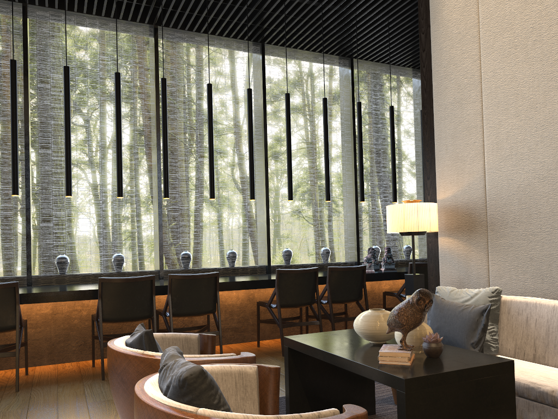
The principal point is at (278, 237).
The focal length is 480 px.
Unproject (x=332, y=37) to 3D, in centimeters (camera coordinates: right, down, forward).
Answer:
(75, -279, 672)

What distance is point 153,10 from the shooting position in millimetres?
6185

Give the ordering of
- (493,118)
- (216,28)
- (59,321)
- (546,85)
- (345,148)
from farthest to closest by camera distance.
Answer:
(345,148) → (216,28) → (59,321) → (493,118) → (546,85)

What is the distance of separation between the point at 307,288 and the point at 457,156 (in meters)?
1.95

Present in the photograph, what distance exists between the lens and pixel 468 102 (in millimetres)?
3482

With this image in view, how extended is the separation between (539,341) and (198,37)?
5.66 meters

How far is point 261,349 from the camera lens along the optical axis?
194 inches

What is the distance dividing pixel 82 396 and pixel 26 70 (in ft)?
13.2

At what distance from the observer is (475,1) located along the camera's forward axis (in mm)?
3408

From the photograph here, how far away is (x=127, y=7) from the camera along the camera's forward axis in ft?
19.8

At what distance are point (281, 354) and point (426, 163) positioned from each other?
2.22m

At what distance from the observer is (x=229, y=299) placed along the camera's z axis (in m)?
5.25

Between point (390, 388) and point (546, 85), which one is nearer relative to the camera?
point (546, 85)

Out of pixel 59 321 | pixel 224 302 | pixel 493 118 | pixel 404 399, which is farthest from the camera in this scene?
pixel 224 302

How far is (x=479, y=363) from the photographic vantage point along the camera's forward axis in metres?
1.98

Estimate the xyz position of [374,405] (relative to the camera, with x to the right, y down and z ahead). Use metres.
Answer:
(0.57, 1.00, 2.90)

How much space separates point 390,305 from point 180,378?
5.14 meters

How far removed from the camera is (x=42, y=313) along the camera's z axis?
4482 millimetres

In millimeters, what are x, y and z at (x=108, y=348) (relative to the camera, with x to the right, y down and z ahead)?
(-766, 498, 2171)

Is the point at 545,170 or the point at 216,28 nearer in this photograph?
the point at 545,170

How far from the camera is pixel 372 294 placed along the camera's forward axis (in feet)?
19.8

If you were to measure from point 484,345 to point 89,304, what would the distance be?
353 centimetres
